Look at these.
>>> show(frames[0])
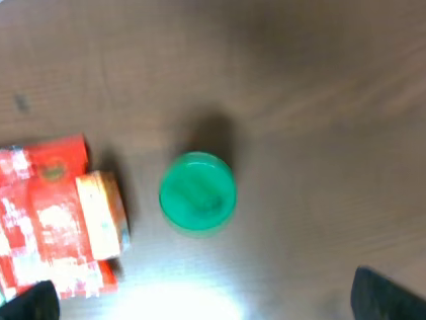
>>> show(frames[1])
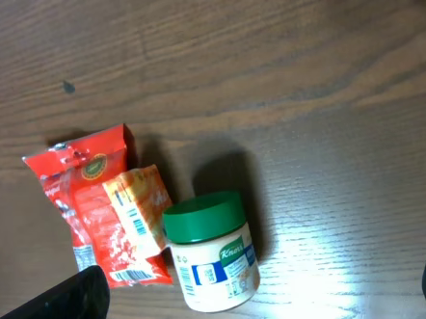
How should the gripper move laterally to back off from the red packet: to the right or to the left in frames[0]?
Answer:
right
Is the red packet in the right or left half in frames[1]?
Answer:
left
